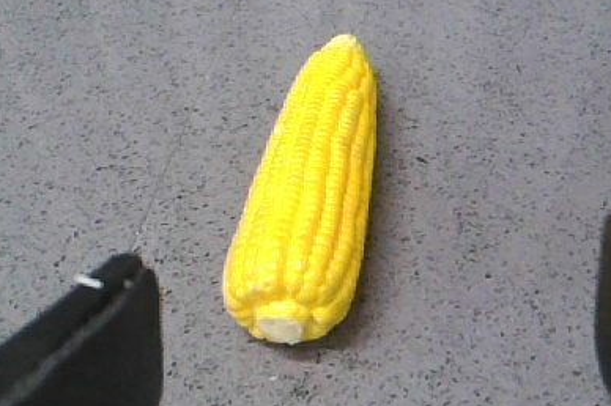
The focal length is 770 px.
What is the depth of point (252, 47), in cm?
45.6
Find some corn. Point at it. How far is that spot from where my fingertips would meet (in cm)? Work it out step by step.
Where the fingertips would meet: at (388, 304), depth ≈ 11.7 cm
Corn: at (295, 258), depth ≈ 27.9 cm
Forward = object depth - fingertip depth = 27.9 - 11.7 = 16.2 cm
Right of the fingertips ≈ -2.9 cm
Down from the fingertips ≈ 2.8 cm
Total distance = √(forward² + right² + down²) = √(16.2² + (-2.9)² + 2.8²) = 16.7 cm
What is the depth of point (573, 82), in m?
0.437
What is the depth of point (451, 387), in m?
0.289
